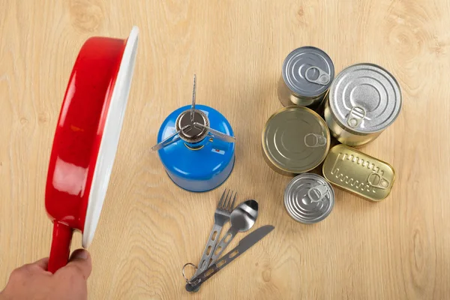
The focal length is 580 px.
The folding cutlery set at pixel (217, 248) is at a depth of 83.7 centimetres.
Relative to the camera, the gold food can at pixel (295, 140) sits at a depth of 81.3 centimetres.
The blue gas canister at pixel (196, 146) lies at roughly 76.8 centimetres from the camera.
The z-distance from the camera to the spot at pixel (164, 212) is 84.9 centimetres.
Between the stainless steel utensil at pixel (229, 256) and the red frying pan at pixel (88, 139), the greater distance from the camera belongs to the stainless steel utensil.
